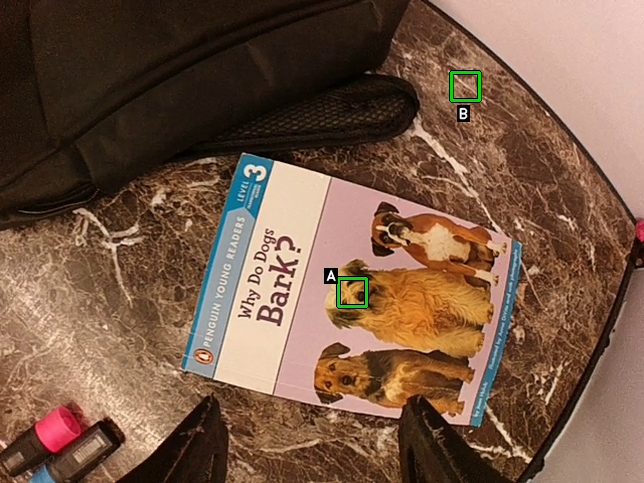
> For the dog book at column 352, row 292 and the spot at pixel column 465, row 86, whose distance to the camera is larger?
The spot at pixel column 465, row 86
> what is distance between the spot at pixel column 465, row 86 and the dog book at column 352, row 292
22 centimetres
